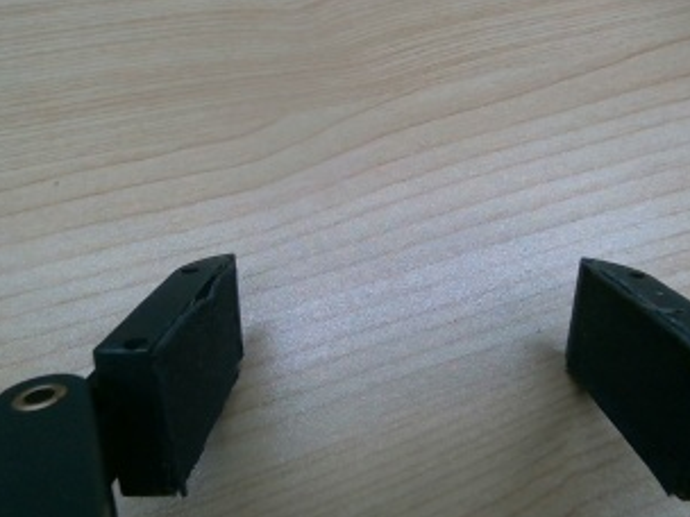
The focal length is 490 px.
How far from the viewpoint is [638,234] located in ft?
0.391

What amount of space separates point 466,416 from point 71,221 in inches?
4.12

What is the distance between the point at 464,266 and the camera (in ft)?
0.382

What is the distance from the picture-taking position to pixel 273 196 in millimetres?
127

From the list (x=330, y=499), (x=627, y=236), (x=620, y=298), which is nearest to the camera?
(x=620, y=298)

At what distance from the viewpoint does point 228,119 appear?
141 millimetres

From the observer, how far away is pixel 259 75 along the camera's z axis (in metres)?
0.149

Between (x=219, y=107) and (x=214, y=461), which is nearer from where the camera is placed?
(x=214, y=461)

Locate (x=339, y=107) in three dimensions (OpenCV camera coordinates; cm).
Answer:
(-0.2, -4.4, 14.3)

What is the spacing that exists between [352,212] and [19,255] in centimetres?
8.1

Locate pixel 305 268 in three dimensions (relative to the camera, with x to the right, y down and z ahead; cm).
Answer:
(-0.9, 0.2, 11.7)

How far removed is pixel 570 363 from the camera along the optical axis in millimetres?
101

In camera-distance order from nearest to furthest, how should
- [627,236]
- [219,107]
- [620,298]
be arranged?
[620,298] < [627,236] < [219,107]

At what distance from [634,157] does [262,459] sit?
0.400 ft

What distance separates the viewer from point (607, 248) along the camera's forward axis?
11.7 cm

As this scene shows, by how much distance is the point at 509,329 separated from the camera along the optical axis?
0.354 ft

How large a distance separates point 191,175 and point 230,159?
11 millimetres

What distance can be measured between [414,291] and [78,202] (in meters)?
0.088

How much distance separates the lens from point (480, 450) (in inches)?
3.75

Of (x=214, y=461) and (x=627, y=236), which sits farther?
(x=627, y=236)

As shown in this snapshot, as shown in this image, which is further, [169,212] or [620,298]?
[169,212]

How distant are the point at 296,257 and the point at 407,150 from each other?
0.044 m

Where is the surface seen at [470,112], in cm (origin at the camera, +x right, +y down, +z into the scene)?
(3.6, -4.2, 14.1)
